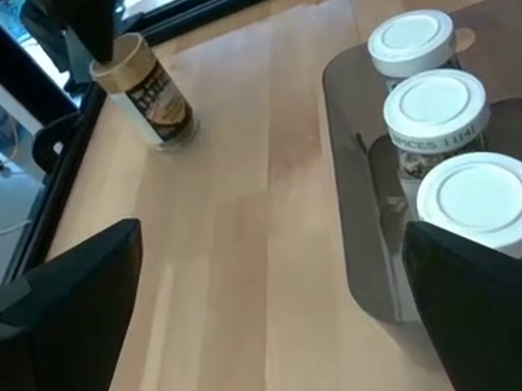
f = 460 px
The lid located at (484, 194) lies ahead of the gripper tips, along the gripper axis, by 6.5 centimeters.
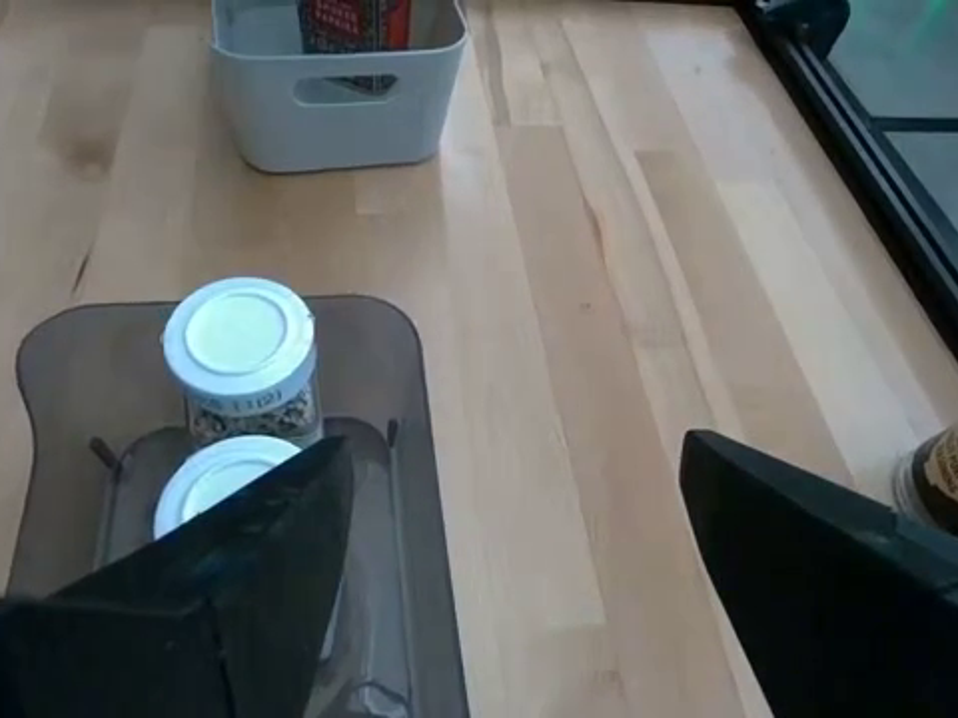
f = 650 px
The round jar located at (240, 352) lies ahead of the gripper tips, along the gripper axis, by 8.5 centimeters.
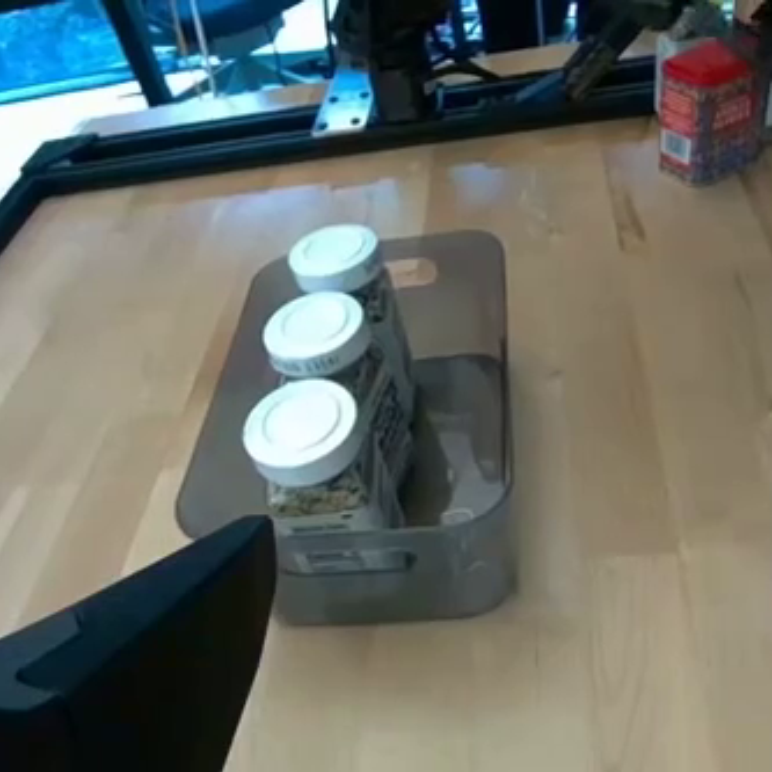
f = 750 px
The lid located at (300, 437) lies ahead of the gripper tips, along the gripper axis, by 16.4 centimeters.
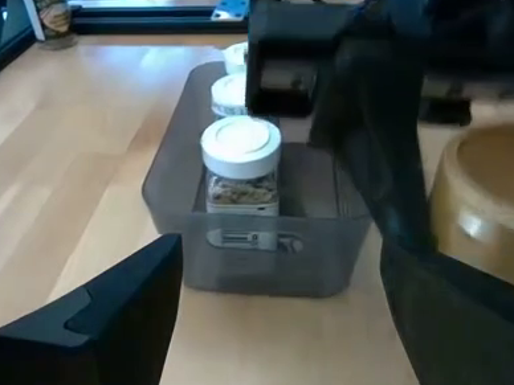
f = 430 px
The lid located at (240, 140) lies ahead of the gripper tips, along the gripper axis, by 13.4 centimeters.
